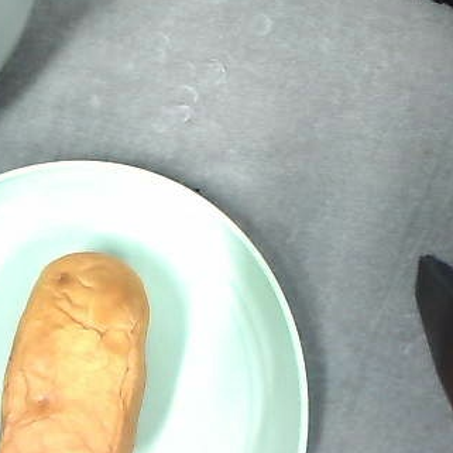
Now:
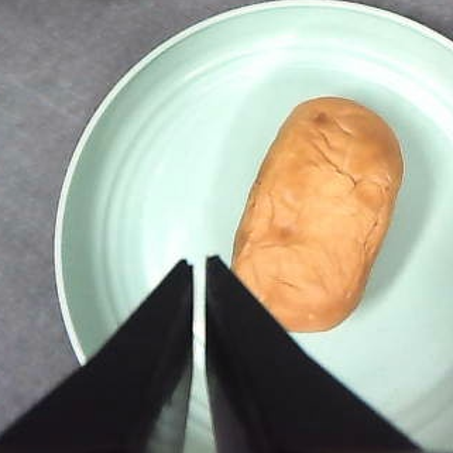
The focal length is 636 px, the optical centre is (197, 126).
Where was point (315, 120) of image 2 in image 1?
[58, 282]
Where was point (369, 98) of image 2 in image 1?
[115, 242]
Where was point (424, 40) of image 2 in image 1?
[148, 182]
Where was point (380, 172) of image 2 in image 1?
[123, 317]
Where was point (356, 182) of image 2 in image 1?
[102, 334]
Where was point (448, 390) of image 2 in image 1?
out of view
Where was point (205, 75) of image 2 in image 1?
out of view
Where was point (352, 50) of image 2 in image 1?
[90, 201]
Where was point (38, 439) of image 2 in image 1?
on the gripper
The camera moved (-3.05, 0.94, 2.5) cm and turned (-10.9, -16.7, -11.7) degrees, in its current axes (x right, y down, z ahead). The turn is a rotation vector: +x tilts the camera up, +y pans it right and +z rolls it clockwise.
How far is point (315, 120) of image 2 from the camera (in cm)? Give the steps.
In image 1: (58, 282)
Lens distortion: small
Corrected for the turn = (58, 282) rotated by (10.9, 16.7, 11.7) degrees = (231, 145)
Parallax in x = 231 - 315 = -84 px
Pixels from centre = 231 - 197 = 34 px
Depth = (focal length · move right - pixels from centre · move ahead) / parallax = (636 · (-3.05) - 34 · 2.5) / (-84) = (-1939.8 - 85) / (-84) = -2024.8 / (-84) = 24.1 cm
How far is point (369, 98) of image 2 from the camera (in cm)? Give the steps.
In image 1: (115, 242)
Lens distortion: small
Corrected for the turn = (115, 242) rotated by (10.9, 16.7, 11.7) degrees = (292, 120)
Parallax in x = 292 - 369 = -77 px
Pixels from centre = 292 - 197 = 95 px
Depth = (focal length · move right - pixels from centre · move ahead) / parallax = (636 · (-3.05) - 95 · 2.5) / (-77) = (-1939.8 - 237.5) / (-77) = -2177.3 / (-77) = 28.3 cm
